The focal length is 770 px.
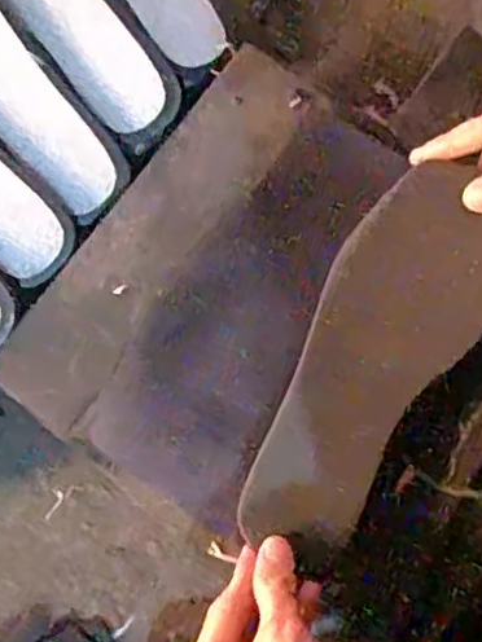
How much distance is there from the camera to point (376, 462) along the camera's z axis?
0.500 m

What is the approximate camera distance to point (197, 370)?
51.6 cm

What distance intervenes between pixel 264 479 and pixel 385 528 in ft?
0.264

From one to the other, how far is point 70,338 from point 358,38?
1.018 ft

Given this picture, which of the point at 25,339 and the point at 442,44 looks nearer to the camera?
the point at 25,339

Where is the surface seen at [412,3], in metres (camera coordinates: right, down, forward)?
(0.131, -0.244, 0.597)

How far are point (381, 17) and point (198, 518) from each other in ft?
1.295

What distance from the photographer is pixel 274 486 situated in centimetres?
49.7

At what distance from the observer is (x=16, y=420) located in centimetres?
52.7

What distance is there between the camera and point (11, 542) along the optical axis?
1.741 feet

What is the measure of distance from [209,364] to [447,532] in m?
0.183

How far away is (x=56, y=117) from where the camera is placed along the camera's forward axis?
1.762 ft

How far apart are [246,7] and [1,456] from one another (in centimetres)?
38.2

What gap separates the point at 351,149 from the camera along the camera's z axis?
0.533 m

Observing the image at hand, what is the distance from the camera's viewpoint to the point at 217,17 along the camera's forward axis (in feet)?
1.920

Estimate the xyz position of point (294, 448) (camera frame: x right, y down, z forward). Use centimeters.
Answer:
(3.5, 8.3, 50.4)

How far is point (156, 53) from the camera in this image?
0.553 m

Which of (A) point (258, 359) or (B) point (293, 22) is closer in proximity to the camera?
(A) point (258, 359)

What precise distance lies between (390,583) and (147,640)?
0.559ft

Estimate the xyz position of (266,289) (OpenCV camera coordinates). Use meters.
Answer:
(0.017, -0.021, 0.521)
